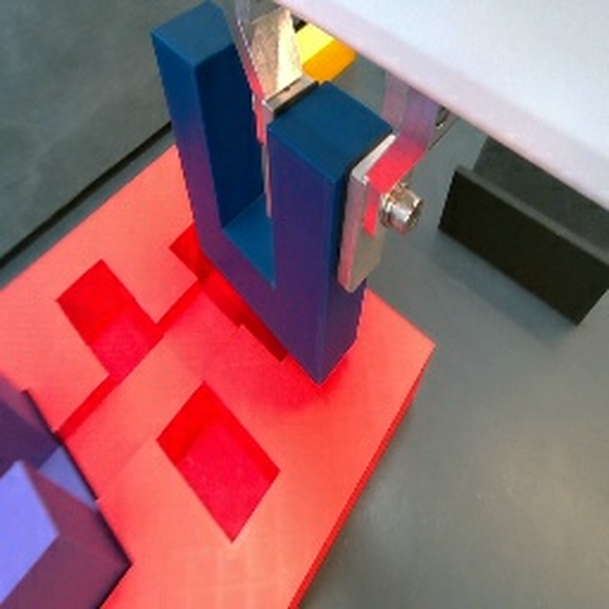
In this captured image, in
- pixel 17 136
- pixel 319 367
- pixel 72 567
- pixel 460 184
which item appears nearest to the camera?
pixel 72 567

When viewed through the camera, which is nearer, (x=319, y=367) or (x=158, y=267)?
(x=319, y=367)

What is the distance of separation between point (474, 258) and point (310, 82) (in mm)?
226

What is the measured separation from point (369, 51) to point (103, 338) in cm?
25.7

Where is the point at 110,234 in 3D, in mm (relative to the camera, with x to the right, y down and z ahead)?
(-131, -38, 259)

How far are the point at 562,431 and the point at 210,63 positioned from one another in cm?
26.8

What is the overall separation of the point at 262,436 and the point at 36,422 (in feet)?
0.39

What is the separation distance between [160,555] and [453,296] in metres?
0.24

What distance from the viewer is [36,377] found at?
0.698 ft

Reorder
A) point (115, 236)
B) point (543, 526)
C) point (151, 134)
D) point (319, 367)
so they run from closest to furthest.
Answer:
point (319, 367) → point (543, 526) → point (115, 236) → point (151, 134)

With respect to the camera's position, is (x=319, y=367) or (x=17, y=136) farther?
(x=17, y=136)

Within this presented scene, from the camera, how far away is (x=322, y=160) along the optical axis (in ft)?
0.40

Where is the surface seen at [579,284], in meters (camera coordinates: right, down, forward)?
(0.200, -0.012, 0.262)

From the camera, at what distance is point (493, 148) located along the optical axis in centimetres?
33.2

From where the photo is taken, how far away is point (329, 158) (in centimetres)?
12.2

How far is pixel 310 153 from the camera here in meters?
0.12

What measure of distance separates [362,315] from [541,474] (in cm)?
13.8

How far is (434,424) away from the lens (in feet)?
0.82

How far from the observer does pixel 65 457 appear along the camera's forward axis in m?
0.20

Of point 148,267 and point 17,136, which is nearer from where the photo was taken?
point 148,267

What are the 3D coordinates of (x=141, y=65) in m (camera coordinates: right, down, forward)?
(-0.158, -0.184, 0.375)

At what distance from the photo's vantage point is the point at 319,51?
39.5 cm

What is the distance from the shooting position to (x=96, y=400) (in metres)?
0.21
